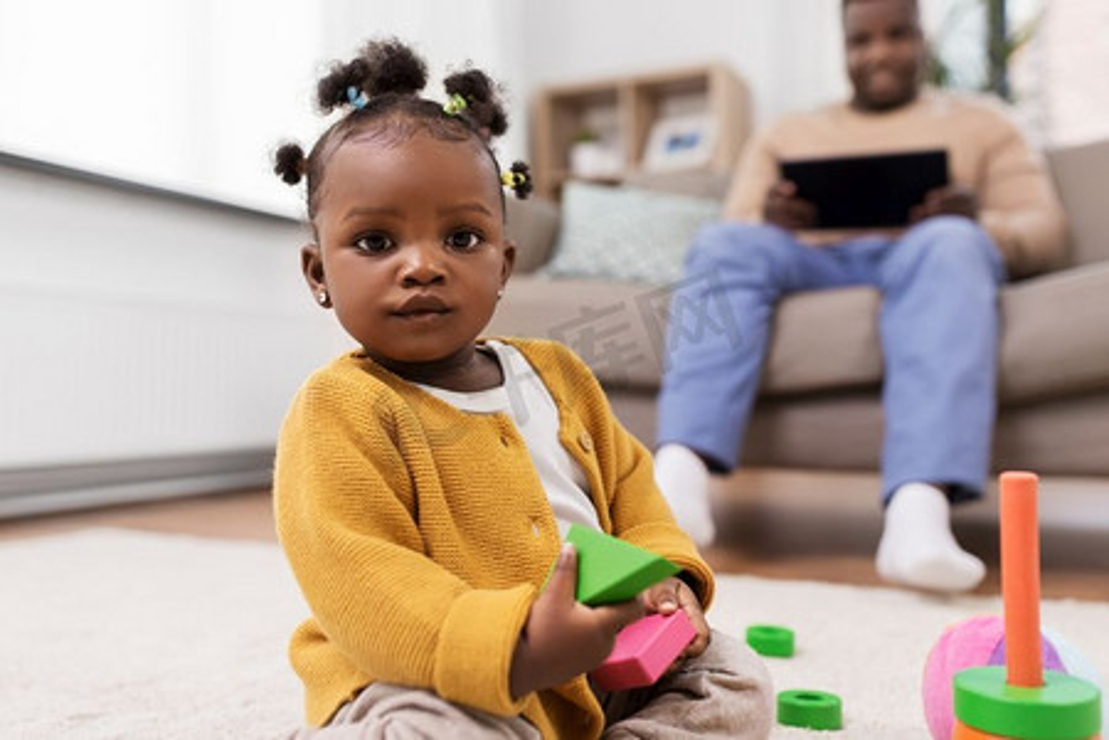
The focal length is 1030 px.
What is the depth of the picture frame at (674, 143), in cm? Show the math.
Endpoints: (647, 142), (715, 141)
Real size ≈ 22.0 cm
Apparent size = √((715 − 647)² + (142 − 141)²) = 68 px
Distance from the camera = focal length × real size ÷ apparent size = 1030 × 22.0 ÷ 68 = 333.2 cm
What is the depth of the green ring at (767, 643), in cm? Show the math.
Endpoints: (745, 639), (795, 642)
Real size ≈ 4.7 cm
Apparent size = √((795 − 745)² + (642 − 639)²) = 50 px
Distance from the camera = focal length × real size ÷ apparent size = 1030 × 4.7 ÷ 50 = 96.8 cm
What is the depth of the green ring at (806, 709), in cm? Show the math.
Endpoints: (777, 707), (843, 711)
Real size ≈ 4.8 cm
Apparent size = √((843 − 777)² + (711 − 707)²) = 66 px
Distance from the camera = focal length × real size ÷ apparent size = 1030 × 4.8 ÷ 66 = 74.9 cm
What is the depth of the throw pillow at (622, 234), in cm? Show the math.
Endpoints: (561, 200), (718, 215)
Real size ≈ 31.2 cm
Apparent size = √((718 − 561)² + (215 − 200)²) = 158 px
Distance from the camera = focal length × real size ÷ apparent size = 1030 × 31.2 ÷ 158 = 203.4 cm
